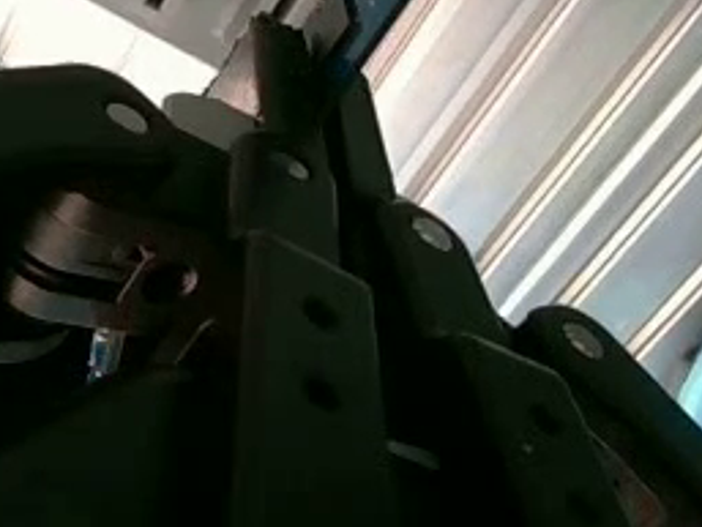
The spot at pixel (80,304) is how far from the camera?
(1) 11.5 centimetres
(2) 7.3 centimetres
1

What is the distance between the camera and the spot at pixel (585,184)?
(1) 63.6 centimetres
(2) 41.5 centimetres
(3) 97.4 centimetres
2

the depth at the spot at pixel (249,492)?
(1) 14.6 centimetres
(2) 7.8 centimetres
2

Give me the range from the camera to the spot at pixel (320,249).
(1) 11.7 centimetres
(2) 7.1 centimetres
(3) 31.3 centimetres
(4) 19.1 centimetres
1

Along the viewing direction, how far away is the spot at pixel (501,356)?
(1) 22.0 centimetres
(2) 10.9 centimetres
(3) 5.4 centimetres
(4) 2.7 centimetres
2

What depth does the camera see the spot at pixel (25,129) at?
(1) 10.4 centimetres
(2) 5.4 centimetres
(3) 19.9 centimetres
1

